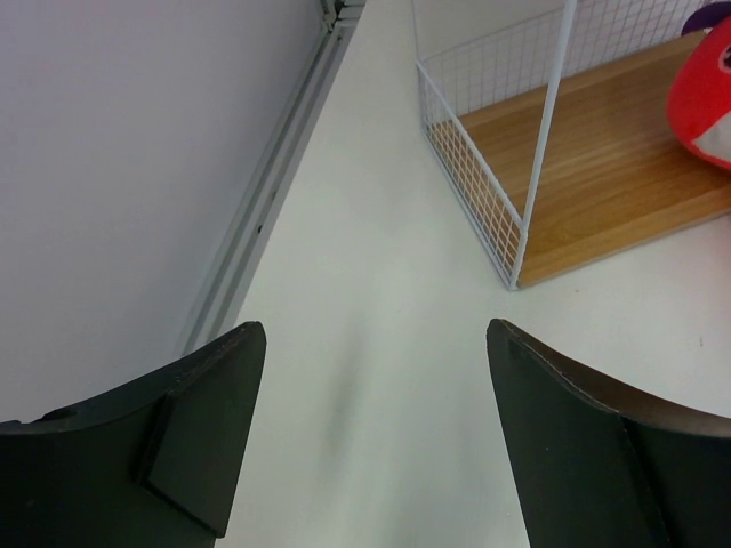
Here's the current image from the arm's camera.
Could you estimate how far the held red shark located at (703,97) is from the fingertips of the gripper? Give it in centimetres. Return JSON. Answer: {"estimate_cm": 31.5}
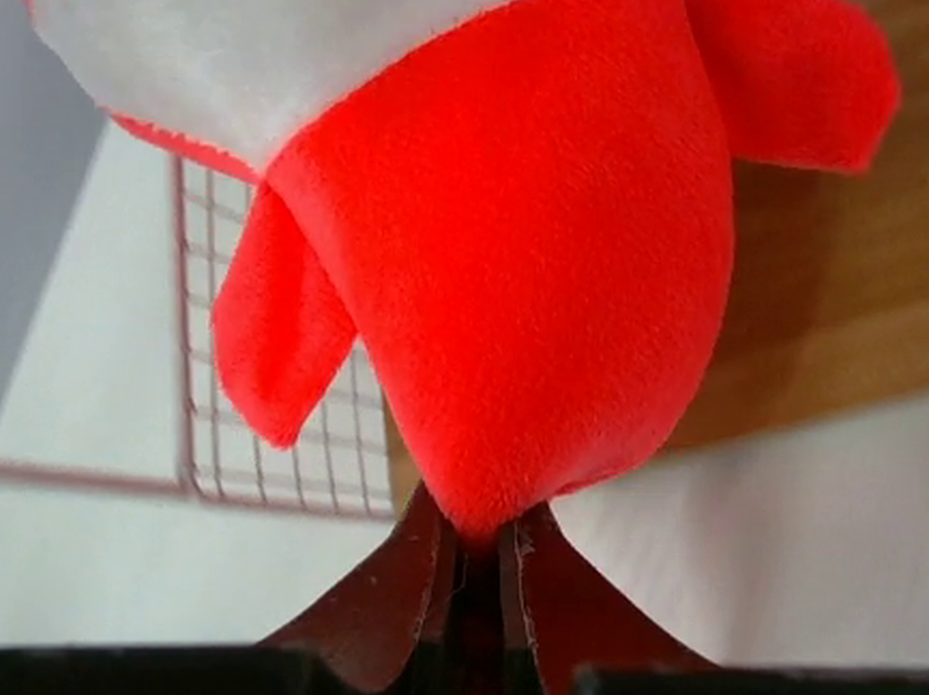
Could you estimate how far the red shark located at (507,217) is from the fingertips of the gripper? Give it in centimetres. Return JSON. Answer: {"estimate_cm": 5.8}
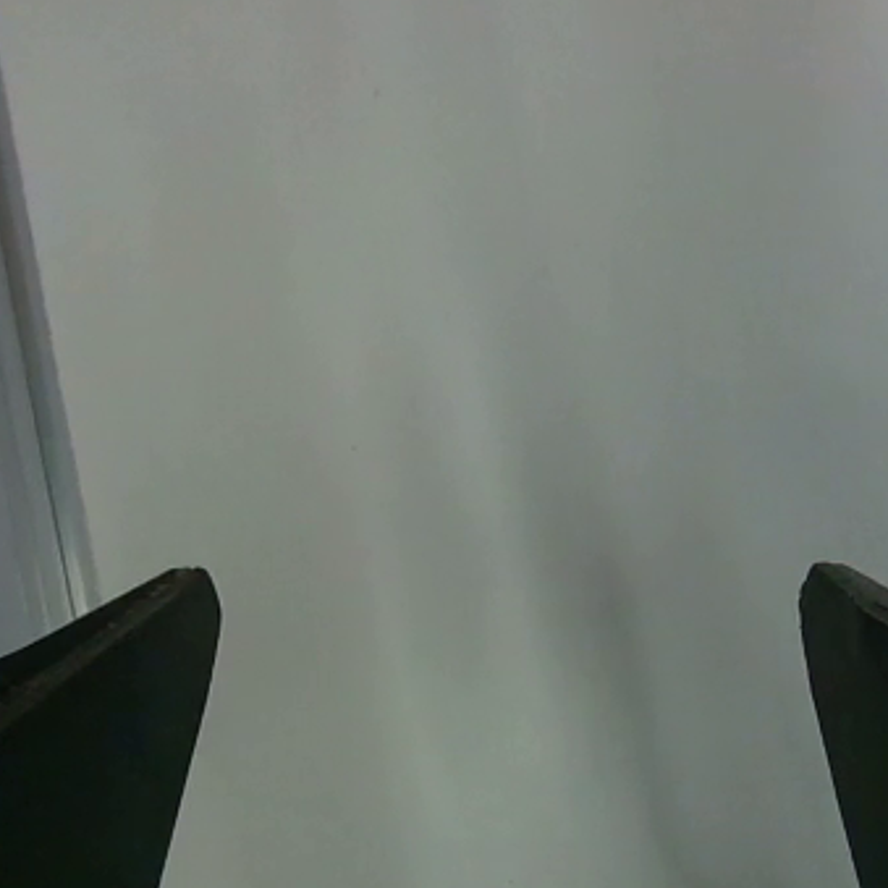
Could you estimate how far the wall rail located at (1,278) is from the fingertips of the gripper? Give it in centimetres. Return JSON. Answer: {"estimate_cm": 30.9}
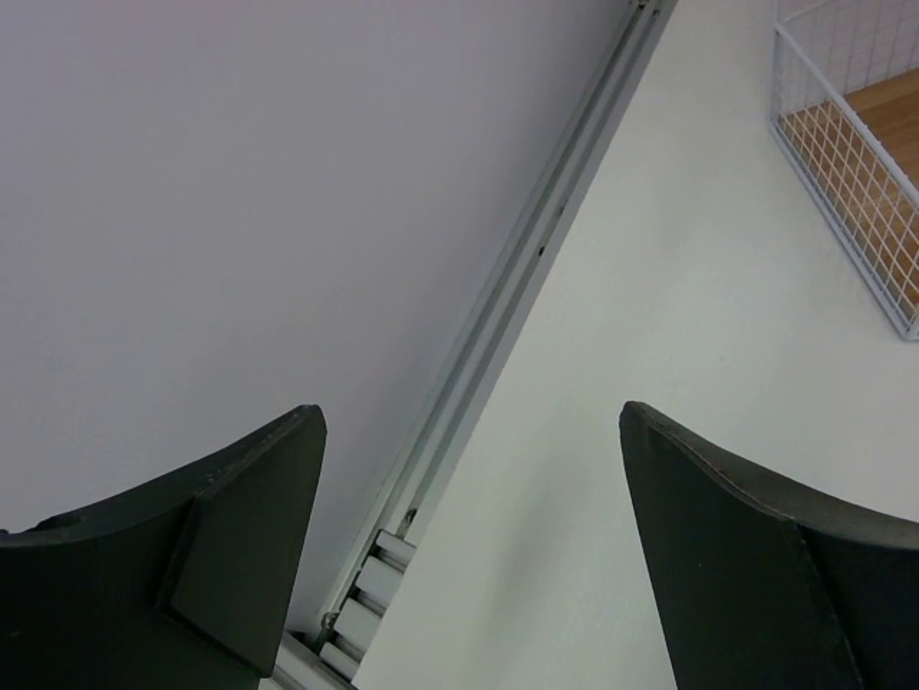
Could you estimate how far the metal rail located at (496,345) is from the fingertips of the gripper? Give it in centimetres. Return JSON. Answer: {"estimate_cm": 28.7}
